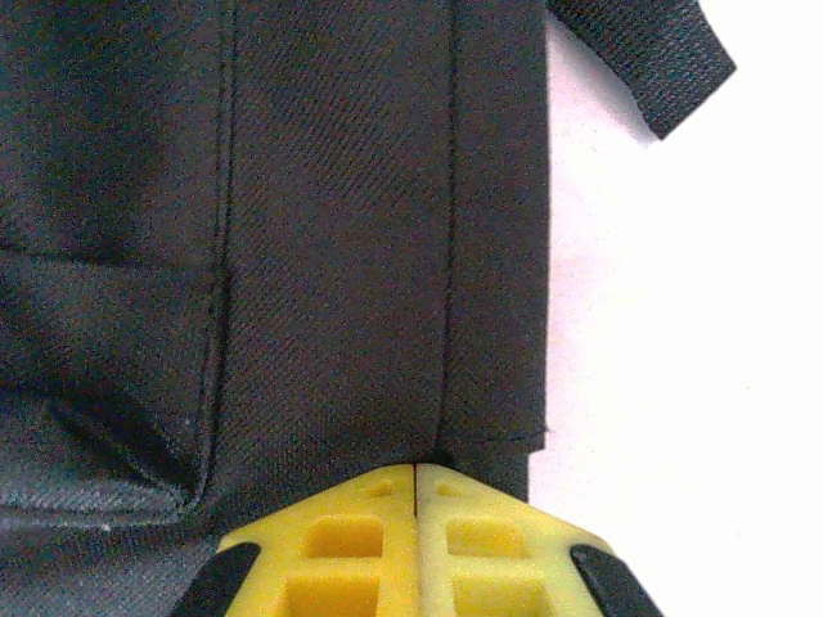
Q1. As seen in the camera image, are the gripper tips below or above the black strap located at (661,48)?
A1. below

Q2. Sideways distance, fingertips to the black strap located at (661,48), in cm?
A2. right by 5.6cm

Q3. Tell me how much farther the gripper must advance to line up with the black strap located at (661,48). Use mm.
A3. around 62mm

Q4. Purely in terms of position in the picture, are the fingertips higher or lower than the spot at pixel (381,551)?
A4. higher

